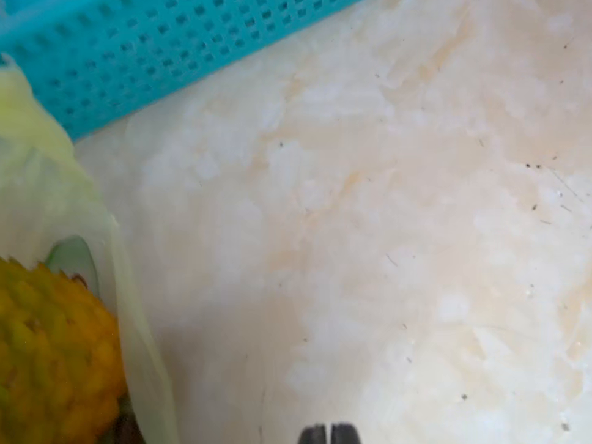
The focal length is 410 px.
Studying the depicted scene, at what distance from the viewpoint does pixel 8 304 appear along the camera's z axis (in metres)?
0.16

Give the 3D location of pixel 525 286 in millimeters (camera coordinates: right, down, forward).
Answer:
(116, 30, 200)

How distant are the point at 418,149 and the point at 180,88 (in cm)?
15.9

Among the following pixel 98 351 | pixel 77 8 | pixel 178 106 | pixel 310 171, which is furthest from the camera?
pixel 178 106

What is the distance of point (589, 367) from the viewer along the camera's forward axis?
18.4cm

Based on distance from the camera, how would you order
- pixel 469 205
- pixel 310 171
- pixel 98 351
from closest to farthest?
pixel 98 351
pixel 469 205
pixel 310 171

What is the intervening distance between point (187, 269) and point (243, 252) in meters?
0.03

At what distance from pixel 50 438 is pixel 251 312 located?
3.88 inches

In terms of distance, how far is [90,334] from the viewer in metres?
0.19

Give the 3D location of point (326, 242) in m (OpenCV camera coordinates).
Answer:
(0.018, 0.011, 0.229)

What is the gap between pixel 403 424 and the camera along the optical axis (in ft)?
0.64

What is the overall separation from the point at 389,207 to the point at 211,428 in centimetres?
14.3

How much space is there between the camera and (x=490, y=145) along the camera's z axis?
224 mm

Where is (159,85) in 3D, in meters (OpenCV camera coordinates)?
(-0.084, -0.080, 0.263)

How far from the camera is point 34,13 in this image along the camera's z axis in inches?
6.83

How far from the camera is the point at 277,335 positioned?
221 millimetres

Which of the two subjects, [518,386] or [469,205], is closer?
[518,386]

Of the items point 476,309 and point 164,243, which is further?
point 164,243

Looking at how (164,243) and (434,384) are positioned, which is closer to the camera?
(434,384)

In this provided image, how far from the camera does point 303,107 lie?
25.7 centimetres

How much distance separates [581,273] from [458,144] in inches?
3.47

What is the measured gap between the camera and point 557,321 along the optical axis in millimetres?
192

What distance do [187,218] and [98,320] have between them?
7.3 centimetres
